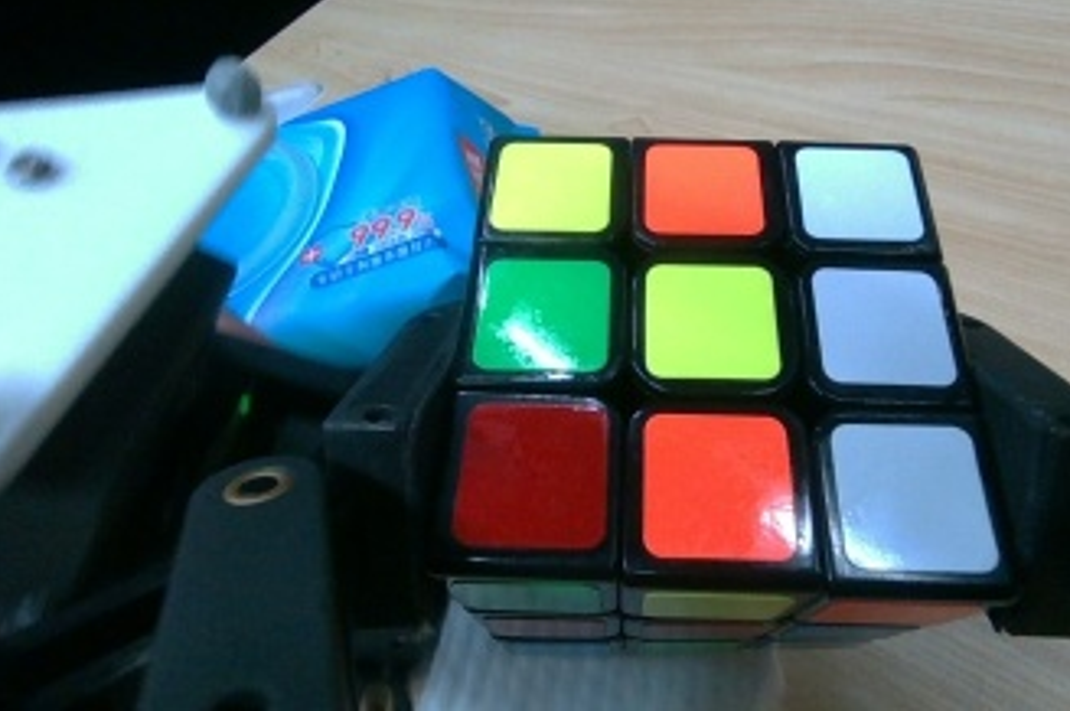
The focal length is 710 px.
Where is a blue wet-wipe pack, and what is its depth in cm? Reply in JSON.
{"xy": [344, 229], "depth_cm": 20.5}
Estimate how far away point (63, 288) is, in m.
0.070
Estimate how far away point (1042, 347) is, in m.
0.198
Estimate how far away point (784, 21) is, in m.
0.329
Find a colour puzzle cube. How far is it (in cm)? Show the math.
Position in the image: (719, 487)
Endpoints: (455, 394), (970, 394)
Span in pixels = 970 − 455 = 515 px
Physical span ≈ 5.5 cm
Depth = focal length × physical span / span in pixels = 710 × 5.5 / 515 = 7.6 cm
